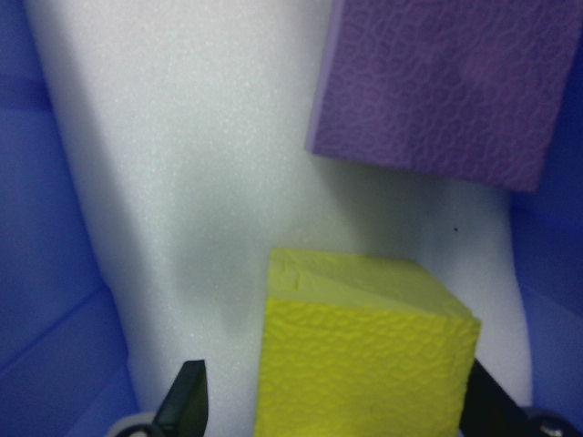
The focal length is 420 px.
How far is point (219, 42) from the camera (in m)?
0.161
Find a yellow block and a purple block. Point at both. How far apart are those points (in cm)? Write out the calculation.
Yellow block: pixel (367, 354), depth ≈ 11.7 cm
Purple block: pixel (446, 88), depth ≈ 10.6 cm
Gap across the image ≈ 7.3 cm
Depth gap = 11.7 - 10.6 = 1.1 cm
Total distance = √(gap across the image² + depth gap²) = √(7.3² + 1.1²) = 7.4 cm
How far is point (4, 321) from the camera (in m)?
0.122
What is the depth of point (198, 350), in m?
0.184
